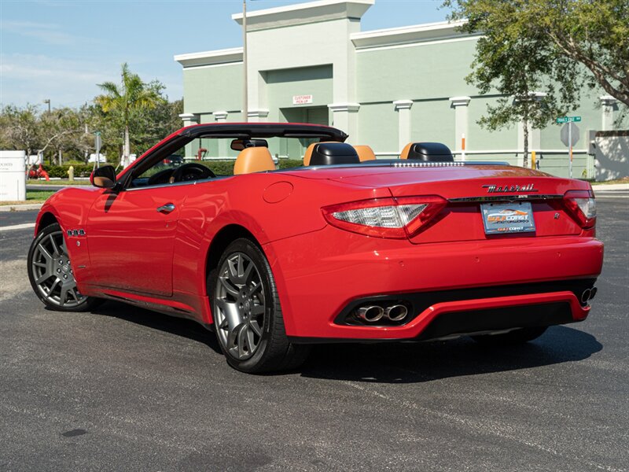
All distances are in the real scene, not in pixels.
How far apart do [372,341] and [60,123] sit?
73.1 metres

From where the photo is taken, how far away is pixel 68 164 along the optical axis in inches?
3118

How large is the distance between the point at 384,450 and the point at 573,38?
33212 millimetres

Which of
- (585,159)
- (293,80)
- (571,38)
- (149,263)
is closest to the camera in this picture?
(149,263)

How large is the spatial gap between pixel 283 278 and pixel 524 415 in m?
1.42

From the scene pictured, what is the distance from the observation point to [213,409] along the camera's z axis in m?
4.51

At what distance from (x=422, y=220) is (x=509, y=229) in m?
0.56

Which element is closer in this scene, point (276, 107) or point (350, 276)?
point (350, 276)

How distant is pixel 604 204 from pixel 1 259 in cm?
1702

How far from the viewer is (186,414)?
14.5 ft

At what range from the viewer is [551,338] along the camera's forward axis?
6.37 metres

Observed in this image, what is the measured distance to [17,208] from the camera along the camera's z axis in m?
25.8

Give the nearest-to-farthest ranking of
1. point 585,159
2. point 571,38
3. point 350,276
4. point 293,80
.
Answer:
point 350,276 → point 571,38 → point 585,159 → point 293,80

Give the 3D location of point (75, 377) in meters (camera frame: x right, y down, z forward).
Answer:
(-1.37, 0.82, 5.20)

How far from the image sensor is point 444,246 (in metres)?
4.64

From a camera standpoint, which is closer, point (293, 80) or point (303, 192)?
point (303, 192)

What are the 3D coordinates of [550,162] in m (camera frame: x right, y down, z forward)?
(11.59, -3.61, 44.38)

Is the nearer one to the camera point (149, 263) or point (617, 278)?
point (149, 263)

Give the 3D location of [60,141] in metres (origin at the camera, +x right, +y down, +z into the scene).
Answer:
(-19.42, -7.26, 69.31)

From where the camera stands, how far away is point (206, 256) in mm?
5473

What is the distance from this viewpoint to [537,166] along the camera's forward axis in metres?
43.6

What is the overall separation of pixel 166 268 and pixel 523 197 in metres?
2.35

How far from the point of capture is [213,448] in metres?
3.88
